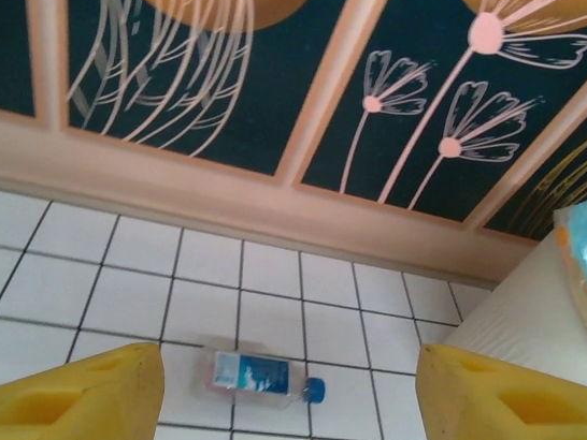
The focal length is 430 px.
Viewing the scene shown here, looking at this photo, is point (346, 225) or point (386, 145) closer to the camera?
point (386, 145)

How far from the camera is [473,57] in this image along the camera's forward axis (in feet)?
1.775

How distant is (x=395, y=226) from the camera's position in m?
0.761

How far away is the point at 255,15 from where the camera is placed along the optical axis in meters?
0.493

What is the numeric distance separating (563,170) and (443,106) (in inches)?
9.96

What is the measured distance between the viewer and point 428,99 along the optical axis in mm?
583

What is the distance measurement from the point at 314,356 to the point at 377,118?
1.145ft

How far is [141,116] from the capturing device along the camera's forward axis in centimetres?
58.2

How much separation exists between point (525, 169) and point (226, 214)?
0.489 meters

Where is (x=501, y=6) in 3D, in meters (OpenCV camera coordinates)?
(0.246, -0.252, 0.498)

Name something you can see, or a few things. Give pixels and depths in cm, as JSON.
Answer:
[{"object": "blue-labelled bottle", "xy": [262, 374], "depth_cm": 50.2}]

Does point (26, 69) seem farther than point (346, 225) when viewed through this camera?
No

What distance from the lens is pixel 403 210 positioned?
73.6 cm

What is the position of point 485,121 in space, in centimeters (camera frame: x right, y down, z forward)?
(27.6, -14.2, 61.3)

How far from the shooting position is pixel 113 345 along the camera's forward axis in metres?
0.520

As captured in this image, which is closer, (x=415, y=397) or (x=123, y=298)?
(x=123, y=298)

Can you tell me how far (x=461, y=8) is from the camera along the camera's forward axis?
0.497 m

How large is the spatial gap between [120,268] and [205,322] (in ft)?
0.468
